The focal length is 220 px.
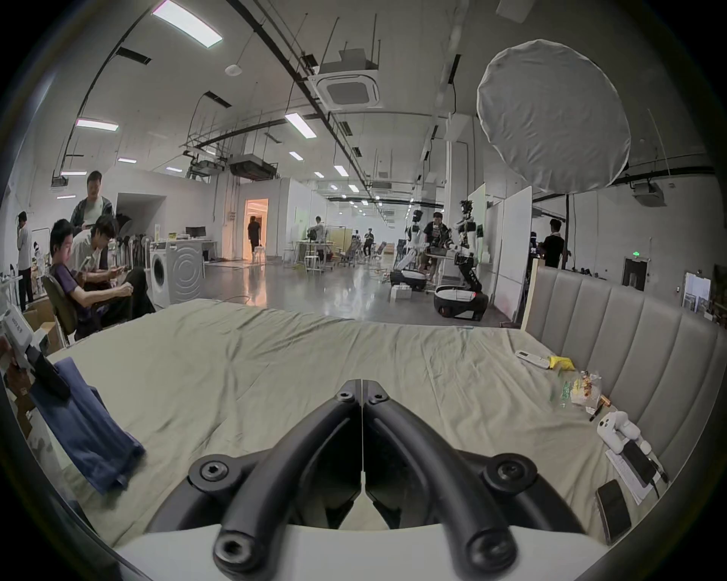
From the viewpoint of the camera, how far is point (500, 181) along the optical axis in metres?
5.392

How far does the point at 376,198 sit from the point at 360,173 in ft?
4.010

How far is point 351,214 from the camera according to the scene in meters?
7.111

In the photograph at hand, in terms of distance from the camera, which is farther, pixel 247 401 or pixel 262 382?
pixel 262 382

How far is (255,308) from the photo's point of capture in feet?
3.465

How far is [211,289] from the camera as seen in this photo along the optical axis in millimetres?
3371

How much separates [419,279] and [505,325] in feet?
6.331

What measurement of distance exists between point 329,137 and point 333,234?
3217 mm

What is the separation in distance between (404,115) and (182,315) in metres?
6.972

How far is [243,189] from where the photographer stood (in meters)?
6.489

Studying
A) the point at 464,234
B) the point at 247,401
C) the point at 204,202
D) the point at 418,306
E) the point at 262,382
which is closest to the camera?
the point at 247,401

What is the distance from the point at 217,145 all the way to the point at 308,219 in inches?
170.92

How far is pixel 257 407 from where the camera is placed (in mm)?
403

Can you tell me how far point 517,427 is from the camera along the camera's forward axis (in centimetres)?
34.8

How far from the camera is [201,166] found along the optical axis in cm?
495.5

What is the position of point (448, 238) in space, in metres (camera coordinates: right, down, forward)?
(1.043, -0.637, 2.468)

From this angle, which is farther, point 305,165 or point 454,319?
point 305,165

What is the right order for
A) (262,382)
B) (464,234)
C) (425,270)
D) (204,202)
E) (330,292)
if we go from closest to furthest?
(262,382), (464,234), (330,292), (425,270), (204,202)

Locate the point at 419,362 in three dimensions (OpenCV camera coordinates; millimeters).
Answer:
(184, 238, 668)

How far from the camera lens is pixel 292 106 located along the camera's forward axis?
11.455ft

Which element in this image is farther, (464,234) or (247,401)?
(464,234)

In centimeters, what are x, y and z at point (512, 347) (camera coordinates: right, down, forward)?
(63.4, 24.1, 75.6)

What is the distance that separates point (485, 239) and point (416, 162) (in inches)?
190.96
